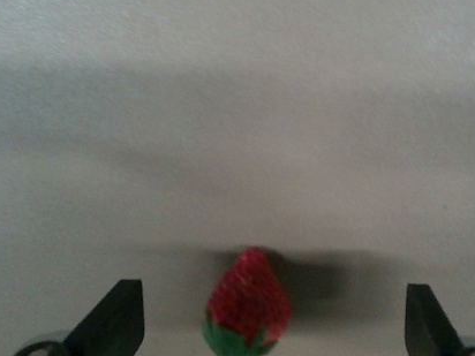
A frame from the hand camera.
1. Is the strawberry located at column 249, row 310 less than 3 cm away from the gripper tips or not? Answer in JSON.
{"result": true}
